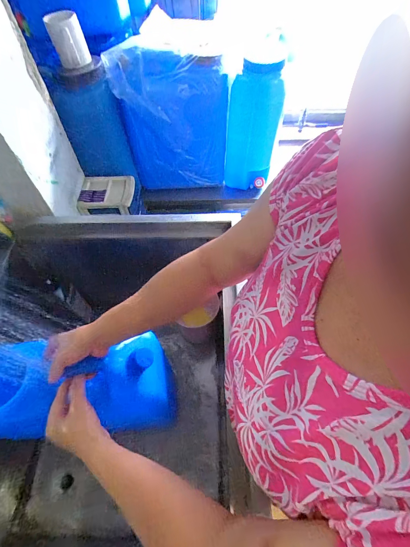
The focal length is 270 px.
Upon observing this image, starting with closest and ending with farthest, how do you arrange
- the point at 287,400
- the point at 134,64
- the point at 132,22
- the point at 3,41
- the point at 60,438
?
the point at 287,400, the point at 60,438, the point at 3,41, the point at 134,64, the point at 132,22

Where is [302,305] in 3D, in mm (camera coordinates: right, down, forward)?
(87, 29, 247)

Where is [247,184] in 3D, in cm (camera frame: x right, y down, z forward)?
(16.7, -34.6, 106.7)

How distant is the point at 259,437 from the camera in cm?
25.5

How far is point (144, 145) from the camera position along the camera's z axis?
34.73 inches

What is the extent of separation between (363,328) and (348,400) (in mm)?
49

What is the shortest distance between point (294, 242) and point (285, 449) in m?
0.180

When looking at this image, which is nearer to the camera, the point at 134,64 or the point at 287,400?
the point at 287,400

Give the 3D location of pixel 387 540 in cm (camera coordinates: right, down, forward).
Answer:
(9.0, 13.2, 13.6)

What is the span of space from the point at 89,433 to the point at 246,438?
0.237 m

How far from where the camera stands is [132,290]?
2.812 feet

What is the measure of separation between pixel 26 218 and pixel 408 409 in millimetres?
815

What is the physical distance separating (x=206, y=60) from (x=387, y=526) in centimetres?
94.9

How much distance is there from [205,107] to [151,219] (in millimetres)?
434

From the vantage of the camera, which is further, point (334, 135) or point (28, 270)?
point (28, 270)

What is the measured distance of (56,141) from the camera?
70.7 cm

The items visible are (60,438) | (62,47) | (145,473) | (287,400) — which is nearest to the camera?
(287,400)

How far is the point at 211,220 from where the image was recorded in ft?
2.184

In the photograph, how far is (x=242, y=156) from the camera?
100.9 centimetres

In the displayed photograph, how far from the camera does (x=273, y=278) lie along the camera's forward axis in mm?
289

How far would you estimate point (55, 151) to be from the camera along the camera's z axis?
2.340 feet

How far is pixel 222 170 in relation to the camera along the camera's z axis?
102.9 cm
